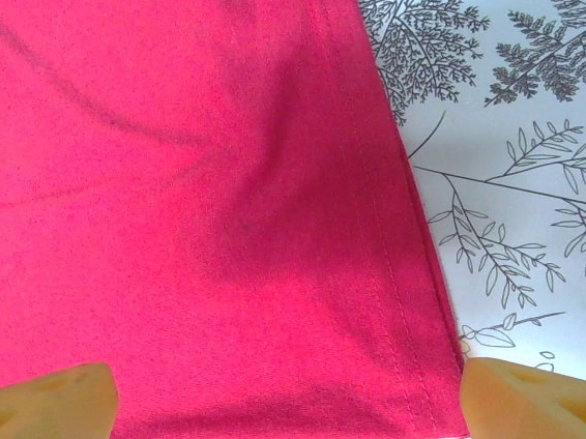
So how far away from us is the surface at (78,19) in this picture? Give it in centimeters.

About 19.5 centimeters.

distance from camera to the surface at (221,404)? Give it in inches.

That's 6.2 inches.

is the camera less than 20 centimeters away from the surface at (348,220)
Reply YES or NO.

YES.

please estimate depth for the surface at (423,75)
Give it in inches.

The depth is 5.9 inches.

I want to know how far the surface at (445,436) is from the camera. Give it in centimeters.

Estimated at 13.7 centimeters.

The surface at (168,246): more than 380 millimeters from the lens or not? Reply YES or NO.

NO.

